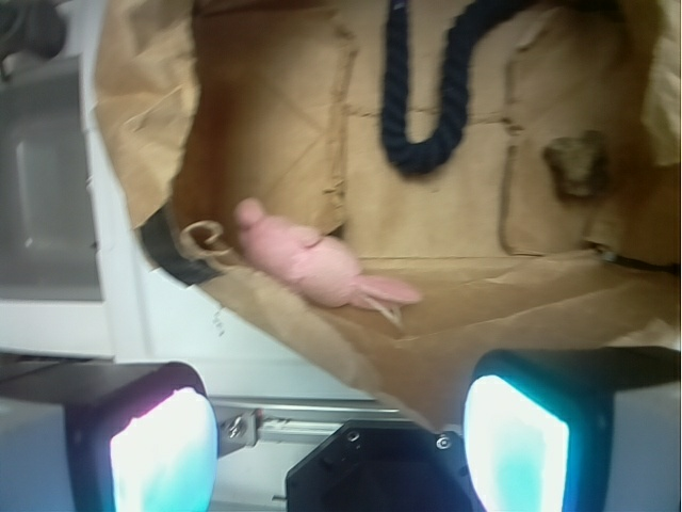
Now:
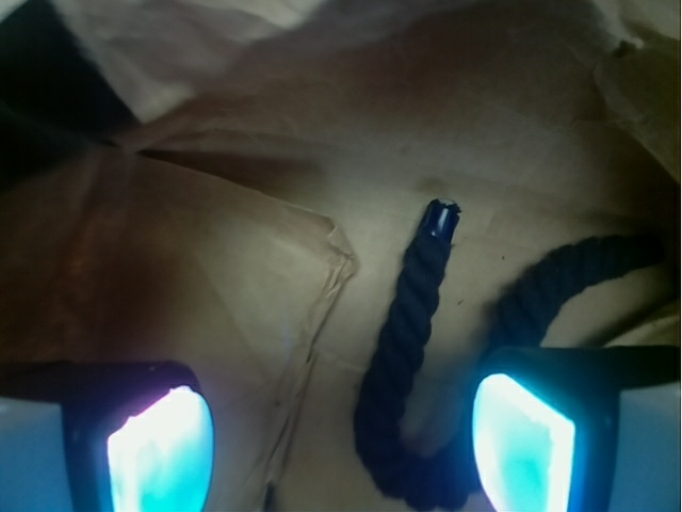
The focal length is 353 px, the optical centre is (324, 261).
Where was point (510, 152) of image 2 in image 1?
out of view
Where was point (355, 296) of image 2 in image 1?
[360, 63]
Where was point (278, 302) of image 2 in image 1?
[315, 80]
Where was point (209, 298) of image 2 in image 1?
[271, 92]
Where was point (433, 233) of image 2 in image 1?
[395, 7]
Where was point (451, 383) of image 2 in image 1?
[433, 100]
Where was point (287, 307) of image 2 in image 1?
[321, 82]
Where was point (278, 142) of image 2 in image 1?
out of view
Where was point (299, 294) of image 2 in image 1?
[326, 72]
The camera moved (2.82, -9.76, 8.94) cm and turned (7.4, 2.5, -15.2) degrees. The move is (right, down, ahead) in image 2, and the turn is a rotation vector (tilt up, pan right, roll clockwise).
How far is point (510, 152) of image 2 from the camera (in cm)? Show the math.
Match in image 1: out of view, so can't triangulate
Depth by eye ≈ 12.1 cm
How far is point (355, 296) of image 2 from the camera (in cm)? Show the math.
Match in image 1: (360, 63)
Lens distortion: small
With the camera's turn undone = (360, 63) rotated by (-7.4, -2.5, 15.2) degrees = (385, 133)
Shift in y = 133 - 296 = -163 px
Pixels from centre = 133 - 261 = -128 px
Depth = (focal length × move down - pixels from centre × move ahead) / shift = (353 × (-9.76) - (-128) × 8.94) / (-163) = (-3445.28 - (-1144.32)) / (-163) = -2300.96 / (-163) = 14.1 cm
